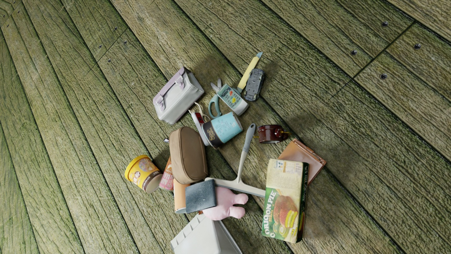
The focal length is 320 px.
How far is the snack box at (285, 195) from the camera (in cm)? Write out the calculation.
Edge pixels: (288, 160), (281, 240)
Physical size across the view ≈ 24.5 cm
Size in pixels = √((288 − 281)² + (240 − 160)²) = 80 px
Distance from the camera = focal length × physical size / size in pixels = 320 × 24.5 / 80 = 98.0 cm
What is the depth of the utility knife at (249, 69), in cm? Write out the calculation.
Edge pixels: (260, 52), (239, 91)
Physical size across the view ≈ 16.8 cm
Size in pixels = √((260 − 239)² + (91 − 52)²) = 44 px
Distance from the camera = focal length × physical size / size in pixels = 320 × 16.8 / 44 = 122.2 cm
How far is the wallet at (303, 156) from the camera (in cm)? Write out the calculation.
Edge pixels: (286, 146), (318, 173)
Physical size across the view ≈ 13.3 cm
Size in pixels = √((318 − 286)² + (173 − 146)²) = 42 px
Distance from the camera = focal length × physical size / size in pixels = 320 × 13.3 / 42 = 101.3 cm
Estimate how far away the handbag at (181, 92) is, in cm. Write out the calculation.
Edge pixels: (195, 78), (158, 117)
Physical size across the view ≈ 21.8 cm
Size in pixels = √((195 − 158)² + (117 − 78)²) = 54 px
Distance from the camera = focal length × physical size / size in pixels = 320 × 21.8 / 54 = 129.2 cm
